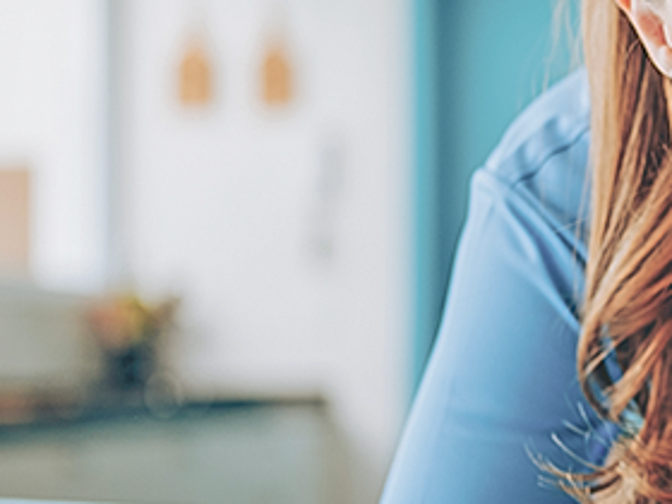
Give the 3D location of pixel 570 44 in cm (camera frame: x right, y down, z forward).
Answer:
(14, -12, 140)

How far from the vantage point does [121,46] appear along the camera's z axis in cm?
691

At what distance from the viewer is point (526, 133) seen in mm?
1372

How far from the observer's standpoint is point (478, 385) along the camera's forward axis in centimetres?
131

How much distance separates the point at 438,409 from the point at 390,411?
5404mm

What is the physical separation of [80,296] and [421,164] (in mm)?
986

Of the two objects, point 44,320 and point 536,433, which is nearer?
point 536,433

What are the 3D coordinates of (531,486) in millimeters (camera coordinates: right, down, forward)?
(110, 129, 1304)

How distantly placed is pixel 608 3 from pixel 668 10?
0.44 ft

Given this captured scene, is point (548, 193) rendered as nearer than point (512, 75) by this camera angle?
Yes

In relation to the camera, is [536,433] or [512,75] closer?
[536,433]

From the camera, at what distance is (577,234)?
51.3 inches

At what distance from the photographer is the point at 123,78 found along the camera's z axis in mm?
6932

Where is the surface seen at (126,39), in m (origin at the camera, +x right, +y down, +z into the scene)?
(-0.57, -0.61, 6.91)

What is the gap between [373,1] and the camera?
6.69 metres

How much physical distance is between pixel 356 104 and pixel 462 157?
0.33 m

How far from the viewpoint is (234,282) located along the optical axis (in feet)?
22.5

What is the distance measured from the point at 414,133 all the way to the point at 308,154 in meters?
0.32

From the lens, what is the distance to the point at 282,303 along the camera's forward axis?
269 inches

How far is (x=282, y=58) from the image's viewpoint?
6.73 metres

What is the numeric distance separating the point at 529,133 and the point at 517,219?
0.07 meters
